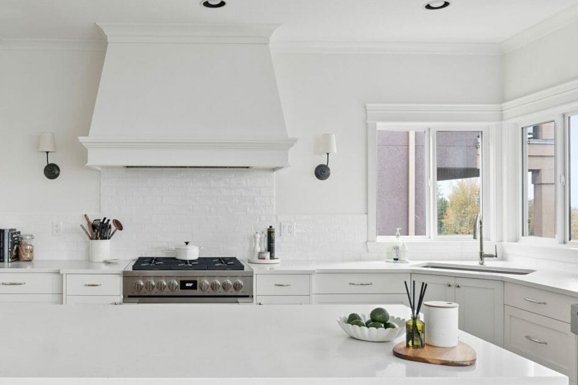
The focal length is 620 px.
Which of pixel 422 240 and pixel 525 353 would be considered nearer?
pixel 525 353

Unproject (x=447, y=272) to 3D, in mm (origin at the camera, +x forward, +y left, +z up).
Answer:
(4342, -1032, -541)

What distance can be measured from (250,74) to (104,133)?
113cm

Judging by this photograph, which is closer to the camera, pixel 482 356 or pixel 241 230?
pixel 482 356

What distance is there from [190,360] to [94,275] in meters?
2.55

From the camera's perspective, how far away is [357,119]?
5.07 metres

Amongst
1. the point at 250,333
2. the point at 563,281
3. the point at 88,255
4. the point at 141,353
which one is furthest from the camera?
the point at 88,255

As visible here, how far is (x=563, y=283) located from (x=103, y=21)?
3.28 m

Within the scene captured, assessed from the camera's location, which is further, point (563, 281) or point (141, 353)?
point (563, 281)

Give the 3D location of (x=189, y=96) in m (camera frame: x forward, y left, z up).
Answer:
(4.35, 0.72, 0.68)

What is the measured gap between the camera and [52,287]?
157 inches

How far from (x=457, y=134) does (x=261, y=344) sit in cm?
378

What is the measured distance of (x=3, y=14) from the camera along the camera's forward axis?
3941mm

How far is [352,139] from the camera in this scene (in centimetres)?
506

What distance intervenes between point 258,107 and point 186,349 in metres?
2.86

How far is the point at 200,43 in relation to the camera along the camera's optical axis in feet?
14.5

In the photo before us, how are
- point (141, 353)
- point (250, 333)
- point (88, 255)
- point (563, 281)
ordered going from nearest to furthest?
point (141, 353) < point (250, 333) < point (563, 281) < point (88, 255)

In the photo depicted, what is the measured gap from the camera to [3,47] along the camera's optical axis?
454 cm

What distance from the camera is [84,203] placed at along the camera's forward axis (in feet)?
15.2

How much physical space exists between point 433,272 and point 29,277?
2741mm

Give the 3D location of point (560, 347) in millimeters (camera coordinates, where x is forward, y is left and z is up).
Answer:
(3526, -1415, -834)

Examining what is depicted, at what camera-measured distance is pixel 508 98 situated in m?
5.16

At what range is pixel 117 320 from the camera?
85.9 inches
